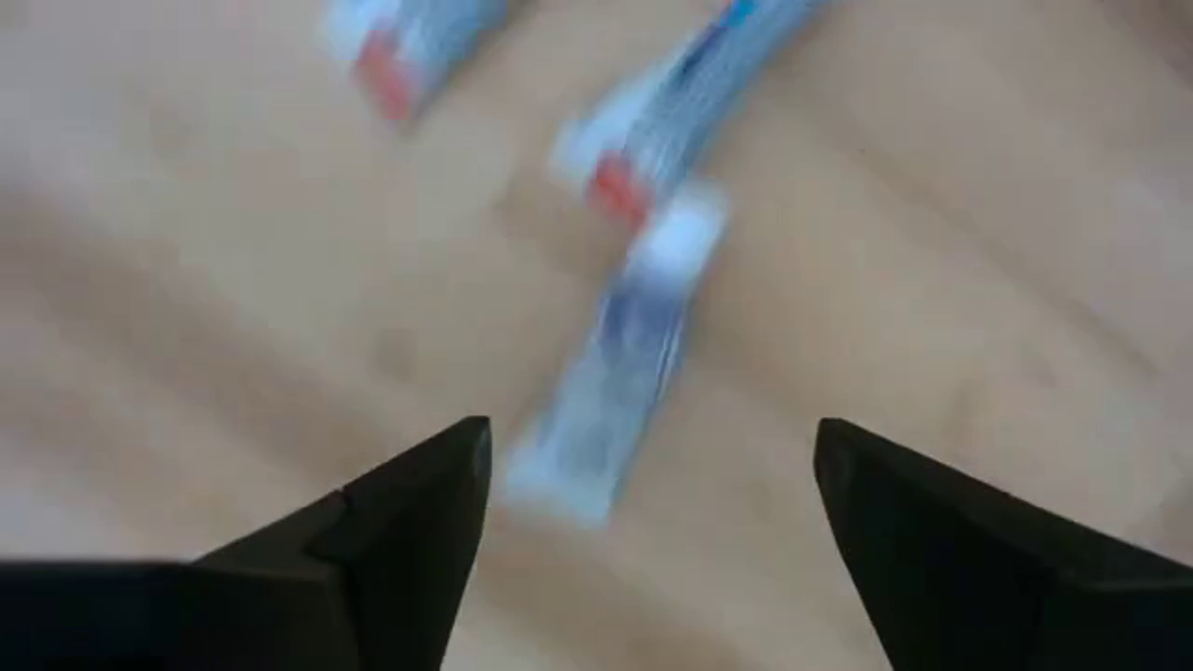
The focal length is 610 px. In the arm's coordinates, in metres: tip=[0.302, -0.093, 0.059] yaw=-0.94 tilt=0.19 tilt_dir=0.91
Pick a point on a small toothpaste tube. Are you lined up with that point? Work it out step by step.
Small toothpaste tube: pixel (578, 448)
Where the gripper would land: (648, 370)
Gap right in the picture ~ -0.019 m
Gap up in the picture ~ -0.023 m
Picture right, in the arm's axes = (cos(yaw), sin(yaw)) = (cos(-0.94), sin(-0.94)) = (0.590, -0.808)
Picture up, in the arm's axes = (-sin(yaw), cos(yaw)) = (0.808, 0.590)
Move = gap right * picture right + gap up * picture up = -0.019 * (0.590, -0.808) + (-0.023) * (0.808, 0.590) = (-0.030, 0.002) m
Goal = tip + move = (0.302, -0.093) + (-0.030, 0.002) = (0.272, -0.091) m
Length of the move = sqrt((-0.030)**2 + 0.002**2) = 0.030 m
Lined up (within 0.02 m)? 0.030 >= 0.02, so no
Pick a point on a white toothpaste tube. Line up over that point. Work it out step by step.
White toothpaste tube: pixel (403, 40)
Where the gripper would land: (648, 370)
Gap right in the picture ~ -0.065 m
Gap up in the picture ~ 0.087 m
Picture right, in the arm's axes = (cos(yaw), sin(yaw)) = (cos(-0.94), sin(-0.94)) = (0.590, -0.808)
Picture up, in the arm's axes = (-sin(yaw), cos(yaw)) = (0.808, 0.590)
Move = gap right * picture right + gap up * picture up = -0.065 * (0.590, -0.808) + 0.087 * (0.808, 0.590) = (0.032, 0.104) m
Goal = tip + move = (0.302, -0.093) + (0.032, 0.104) = (0.334, 0.011) m
Length of the move = sqrt(0.032**2 + 0.104**2) = 0.109 m
Lined up before the move (within 0.02 m)? 0.109 >= 0.02, so no
